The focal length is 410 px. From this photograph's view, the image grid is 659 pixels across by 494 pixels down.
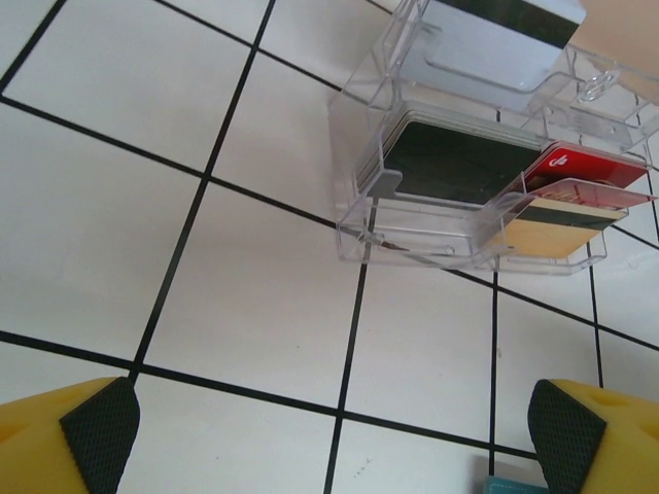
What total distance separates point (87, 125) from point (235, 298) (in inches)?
4.44

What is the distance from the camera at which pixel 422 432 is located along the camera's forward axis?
0.220m

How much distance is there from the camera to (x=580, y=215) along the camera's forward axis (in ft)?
0.868

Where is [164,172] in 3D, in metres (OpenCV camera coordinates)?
(-0.083, -0.039, 0.207)

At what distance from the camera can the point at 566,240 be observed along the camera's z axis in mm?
285

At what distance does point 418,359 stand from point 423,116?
13.3 cm

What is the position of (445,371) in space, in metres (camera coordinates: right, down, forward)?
(0.069, 0.071, 0.238)

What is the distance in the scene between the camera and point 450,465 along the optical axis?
0.220 metres

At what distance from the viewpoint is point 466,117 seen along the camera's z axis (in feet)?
0.648

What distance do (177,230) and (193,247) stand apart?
0.038 ft

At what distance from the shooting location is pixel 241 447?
0.596ft

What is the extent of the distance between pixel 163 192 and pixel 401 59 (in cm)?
13.5

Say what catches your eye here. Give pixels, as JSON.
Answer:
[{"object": "clear tray", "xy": [355, 216]}]

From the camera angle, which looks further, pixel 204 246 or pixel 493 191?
pixel 493 191

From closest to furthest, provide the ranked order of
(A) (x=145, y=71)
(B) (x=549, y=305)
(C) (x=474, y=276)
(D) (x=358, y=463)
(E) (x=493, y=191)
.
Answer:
(D) (x=358, y=463), (A) (x=145, y=71), (E) (x=493, y=191), (C) (x=474, y=276), (B) (x=549, y=305)

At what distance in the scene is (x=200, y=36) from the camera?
242 millimetres

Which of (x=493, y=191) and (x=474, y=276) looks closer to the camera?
(x=493, y=191)

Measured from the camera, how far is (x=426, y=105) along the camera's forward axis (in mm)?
188
